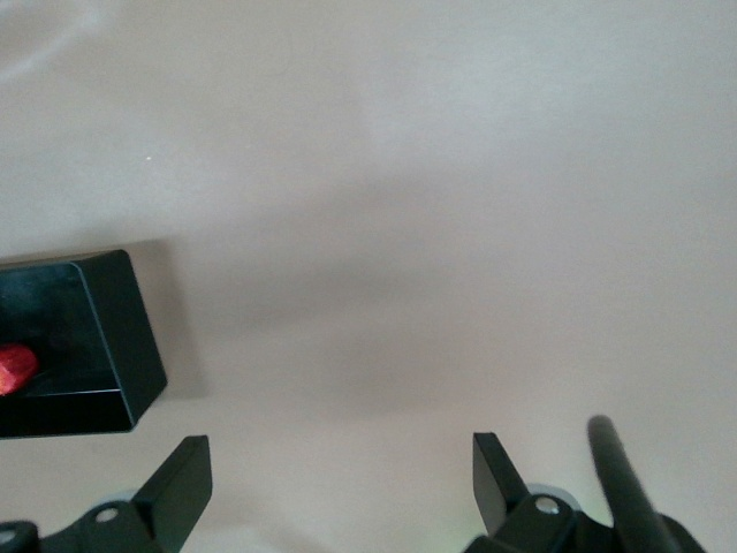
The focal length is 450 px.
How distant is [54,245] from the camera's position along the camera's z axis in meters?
0.652

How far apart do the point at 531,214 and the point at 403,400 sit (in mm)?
314

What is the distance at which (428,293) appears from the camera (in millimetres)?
597

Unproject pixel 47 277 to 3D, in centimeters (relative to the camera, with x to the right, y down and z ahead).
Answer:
(-47.1, -0.2, 64.2)

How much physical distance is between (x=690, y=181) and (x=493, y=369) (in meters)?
0.329

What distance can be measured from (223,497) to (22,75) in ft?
2.285

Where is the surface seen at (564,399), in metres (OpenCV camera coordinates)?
(0.268, 0.168, 0.615)

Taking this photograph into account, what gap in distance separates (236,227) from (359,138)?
8.12 inches

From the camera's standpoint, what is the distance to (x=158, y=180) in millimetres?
602

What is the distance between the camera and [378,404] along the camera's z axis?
0.659 m

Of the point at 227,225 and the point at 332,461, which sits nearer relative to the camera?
the point at 227,225

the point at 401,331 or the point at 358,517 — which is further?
the point at 358,517

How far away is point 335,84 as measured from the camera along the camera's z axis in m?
0.534

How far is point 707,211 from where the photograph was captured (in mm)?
519

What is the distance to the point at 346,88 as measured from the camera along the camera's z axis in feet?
1.752

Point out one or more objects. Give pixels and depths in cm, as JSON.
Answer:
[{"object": "box", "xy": [121, 347], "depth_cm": 58.1}]

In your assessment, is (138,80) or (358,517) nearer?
(138,80)

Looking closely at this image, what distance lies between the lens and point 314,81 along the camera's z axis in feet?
1.760
